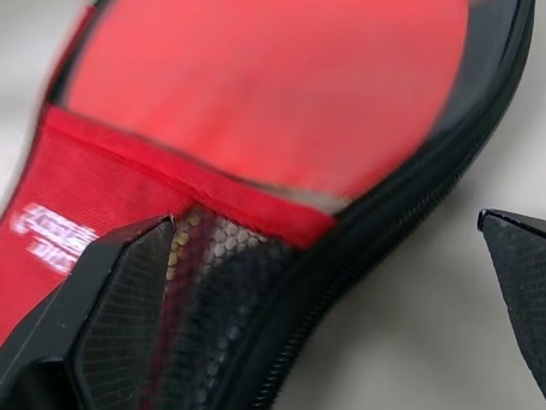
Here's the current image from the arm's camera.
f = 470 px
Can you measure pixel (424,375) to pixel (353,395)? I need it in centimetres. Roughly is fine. 2 cm
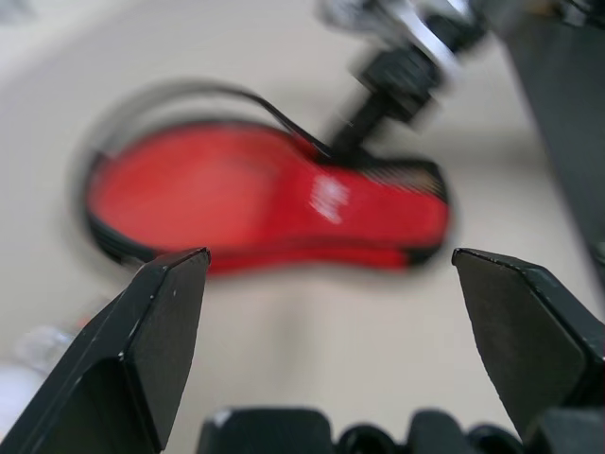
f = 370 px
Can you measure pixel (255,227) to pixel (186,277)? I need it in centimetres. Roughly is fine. 17 cm
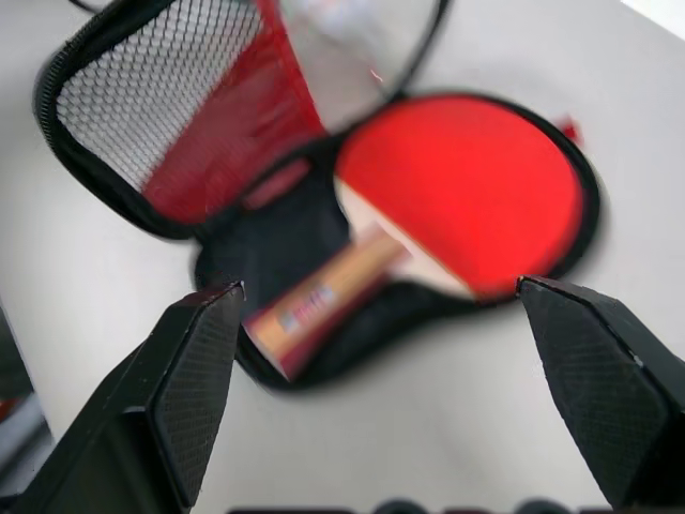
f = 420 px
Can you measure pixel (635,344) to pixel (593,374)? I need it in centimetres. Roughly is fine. 1 cm
